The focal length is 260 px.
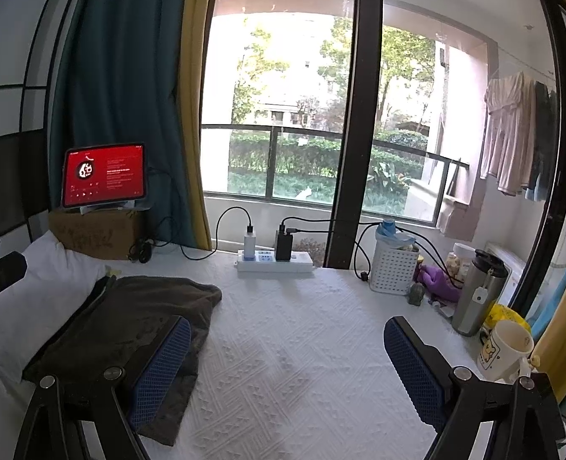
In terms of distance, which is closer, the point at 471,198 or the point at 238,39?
the point at 238,39

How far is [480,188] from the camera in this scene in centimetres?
174.7

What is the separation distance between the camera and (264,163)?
2142mm

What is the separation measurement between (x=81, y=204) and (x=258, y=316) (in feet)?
1.73

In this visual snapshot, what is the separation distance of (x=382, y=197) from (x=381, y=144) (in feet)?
1.56

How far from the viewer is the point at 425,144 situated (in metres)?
1.91

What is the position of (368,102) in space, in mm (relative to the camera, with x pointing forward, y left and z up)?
(567, -210, 323)

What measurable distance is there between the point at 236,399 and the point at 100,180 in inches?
24.09

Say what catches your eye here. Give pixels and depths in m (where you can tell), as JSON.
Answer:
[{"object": "garment", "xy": [130, 329], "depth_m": 0.343}, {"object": "white pillow", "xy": [34, 300]}, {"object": "steel flask", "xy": [480, 296], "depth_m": 0.365}, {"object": "mug", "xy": [505, 351]}]

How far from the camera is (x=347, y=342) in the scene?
0.41 metres

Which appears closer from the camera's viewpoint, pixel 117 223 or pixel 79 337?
pixel 79 337

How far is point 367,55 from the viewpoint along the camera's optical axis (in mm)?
523

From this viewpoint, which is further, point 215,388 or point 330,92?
point 330,92

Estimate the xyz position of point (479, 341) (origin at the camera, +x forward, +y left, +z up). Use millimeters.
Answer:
(384, -411, -224)

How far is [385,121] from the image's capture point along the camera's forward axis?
6.292ft

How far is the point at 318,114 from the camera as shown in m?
1.80

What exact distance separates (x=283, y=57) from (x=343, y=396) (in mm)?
2008

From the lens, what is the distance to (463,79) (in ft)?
4.98
